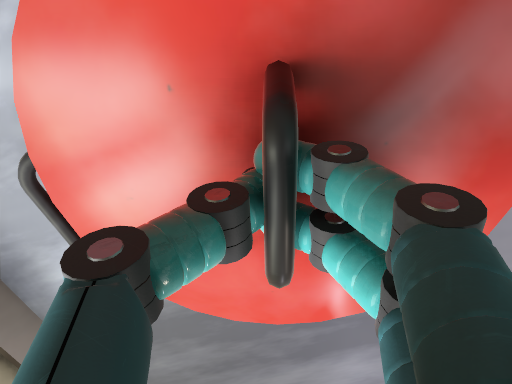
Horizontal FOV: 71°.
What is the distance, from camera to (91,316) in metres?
0.066

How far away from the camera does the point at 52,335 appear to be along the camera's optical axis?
0.063 metres

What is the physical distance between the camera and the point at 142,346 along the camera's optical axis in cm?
6.9

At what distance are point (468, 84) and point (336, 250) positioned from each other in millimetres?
77

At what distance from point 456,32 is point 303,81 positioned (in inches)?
2.02

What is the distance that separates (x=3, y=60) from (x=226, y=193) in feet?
0.840

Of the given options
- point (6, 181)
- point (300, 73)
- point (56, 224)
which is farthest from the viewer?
point (6, 181)

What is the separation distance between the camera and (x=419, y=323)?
55 millimetres

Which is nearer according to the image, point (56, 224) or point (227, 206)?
point (227, 206)

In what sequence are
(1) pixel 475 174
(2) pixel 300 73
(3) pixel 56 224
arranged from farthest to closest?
(3) pixel 56 224 → (1) pixel 475 174 → (2) pixel 300 73

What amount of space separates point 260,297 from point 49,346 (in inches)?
5.23

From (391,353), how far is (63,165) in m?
0.142

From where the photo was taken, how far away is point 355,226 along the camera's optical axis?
9.1cm

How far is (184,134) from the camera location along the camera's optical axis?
13.4cm

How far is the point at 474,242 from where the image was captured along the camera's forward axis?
0.063 m

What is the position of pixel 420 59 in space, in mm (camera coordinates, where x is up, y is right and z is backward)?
(44, 54, -119)

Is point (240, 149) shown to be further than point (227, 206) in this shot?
Yes

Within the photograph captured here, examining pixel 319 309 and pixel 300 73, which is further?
pixel 319 309

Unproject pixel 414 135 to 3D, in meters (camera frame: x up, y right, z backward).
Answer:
(0.021, 0.058, -0.132)

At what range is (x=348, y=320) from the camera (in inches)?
15.04

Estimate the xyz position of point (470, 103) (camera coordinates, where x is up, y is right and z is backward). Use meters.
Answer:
(0.031, 0.076, -0.128)

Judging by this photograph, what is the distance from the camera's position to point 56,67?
0.132m

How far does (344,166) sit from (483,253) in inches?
1.60
